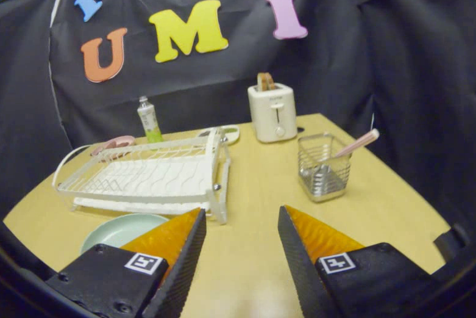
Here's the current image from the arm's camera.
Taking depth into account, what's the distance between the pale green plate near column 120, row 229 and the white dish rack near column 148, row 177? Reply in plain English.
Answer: A straight line from the pale green plate near column 120, row 229 to the white dish rack near column 148, row 177 would be 204 mm long.
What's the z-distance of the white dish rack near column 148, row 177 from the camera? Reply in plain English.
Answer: Looking through the camera, the white dish rack near column 148, row 177 is about 446 mm away.
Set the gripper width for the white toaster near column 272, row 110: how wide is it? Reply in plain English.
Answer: The white toaster near column 272, row 110 is approximately 128 mm in width.
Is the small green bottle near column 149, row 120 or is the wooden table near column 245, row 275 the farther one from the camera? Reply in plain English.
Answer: Between the small green bottle near column 149, row 120 and the wooden table near column 245, row 275, the greater distance from the camera belongs to the small green bottle.
